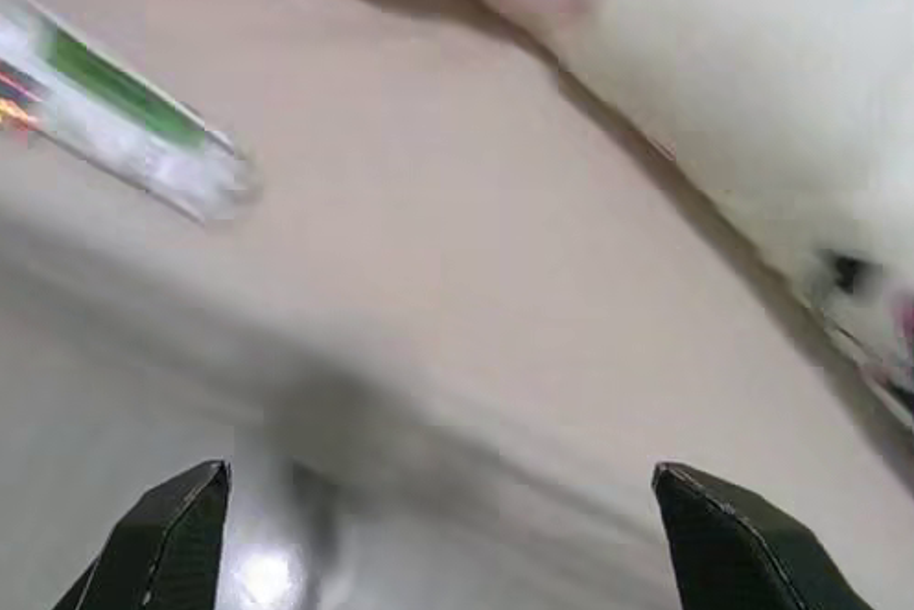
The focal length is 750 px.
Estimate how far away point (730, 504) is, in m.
0.094
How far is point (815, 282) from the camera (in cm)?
23.8
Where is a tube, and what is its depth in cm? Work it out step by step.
Position in the image: (85, 93)
Opposite edges: (48, 137), (106, 54)
Apparent size = sqrt((106 - 48)**2 + (137 - 54)**2) = 101 px
Physical size ~ 3.8 cm
Distance = focal length * physical size / apparent size = 750 * 3.8 / 101 = 28.2 cm
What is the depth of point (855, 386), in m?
0.284
